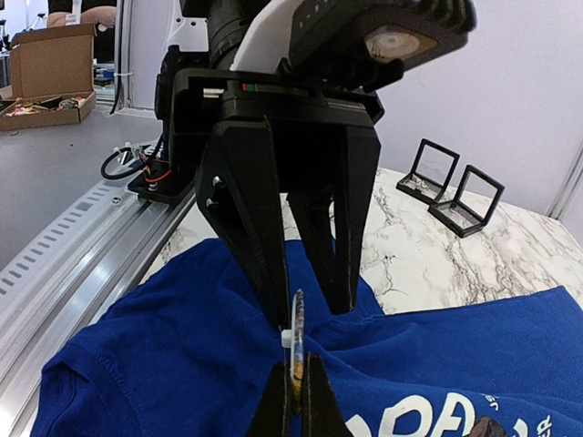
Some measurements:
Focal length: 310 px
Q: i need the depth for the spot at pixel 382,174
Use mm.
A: That's 500 millimetres.
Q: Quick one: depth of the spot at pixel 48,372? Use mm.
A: That's 137 millimetres.
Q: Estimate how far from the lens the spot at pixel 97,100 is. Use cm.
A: The spot at pixel 97,100 sits about 62.3 centimetres away.
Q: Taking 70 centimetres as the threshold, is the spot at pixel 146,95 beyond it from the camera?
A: No.
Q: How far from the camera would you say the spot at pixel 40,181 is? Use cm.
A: Approximately 32.3 centimetres.
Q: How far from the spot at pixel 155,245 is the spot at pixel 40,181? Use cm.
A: Best guess: 21.7 centimetres.
